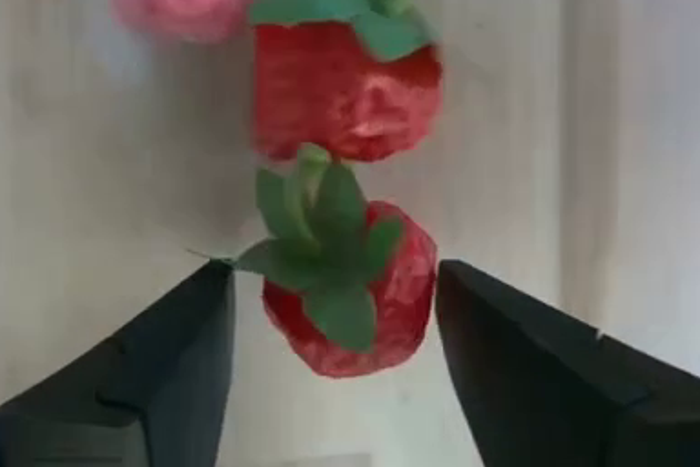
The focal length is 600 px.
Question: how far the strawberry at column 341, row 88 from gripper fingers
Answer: ~1.6 inches

